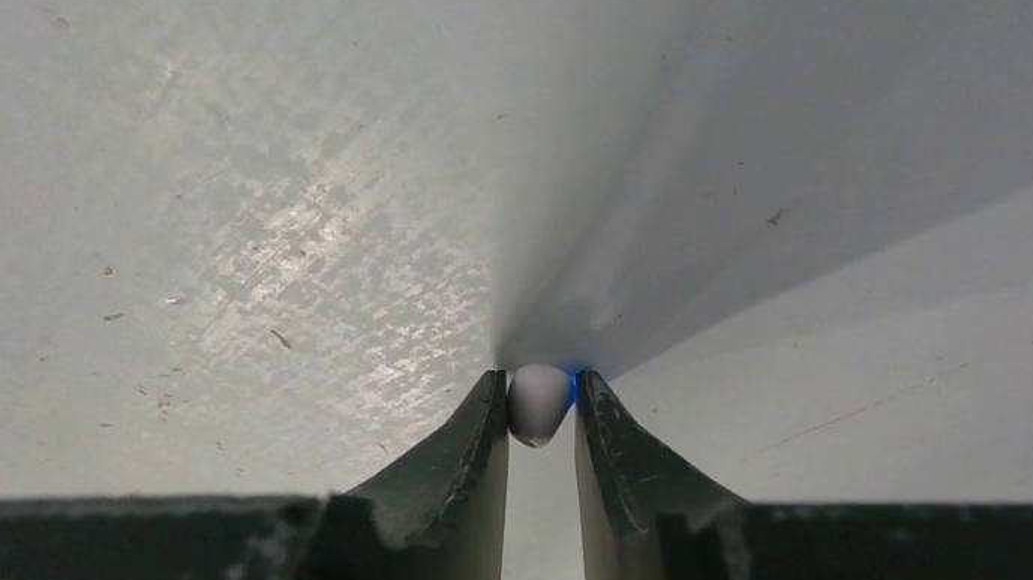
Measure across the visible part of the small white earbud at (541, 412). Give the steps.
True span ≈ 2.0 cm
Edge pixels: (541, 364), (541, 447)
Apparent span = 447 − 364 = 83 px
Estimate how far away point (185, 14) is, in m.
0.086
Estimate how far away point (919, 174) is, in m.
0.099
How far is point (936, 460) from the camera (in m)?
0.173
